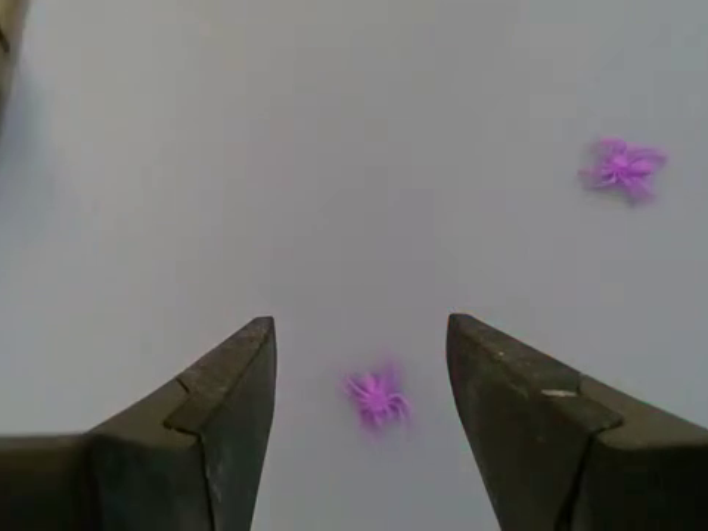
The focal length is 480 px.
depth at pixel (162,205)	9.3 inches
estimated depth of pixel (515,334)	7.7 inches
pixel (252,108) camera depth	9.7 inches
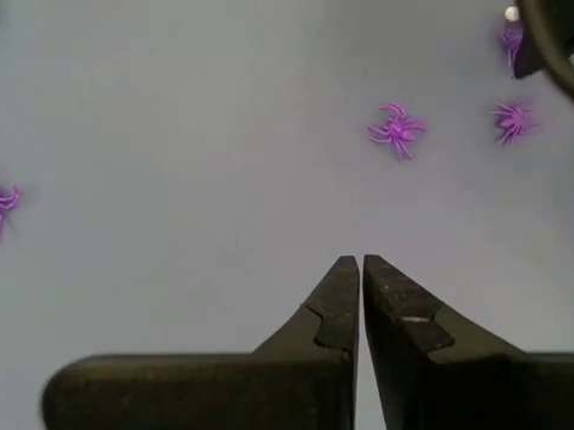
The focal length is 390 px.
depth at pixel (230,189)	7.9 inches
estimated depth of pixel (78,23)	7.7 inches
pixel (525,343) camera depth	8.6 inches
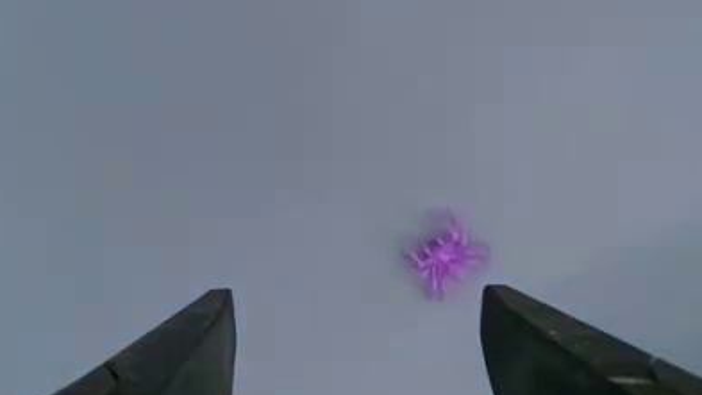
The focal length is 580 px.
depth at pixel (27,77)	6.3 inches
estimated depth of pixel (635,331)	8.9 inches
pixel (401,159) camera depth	7.4 inches
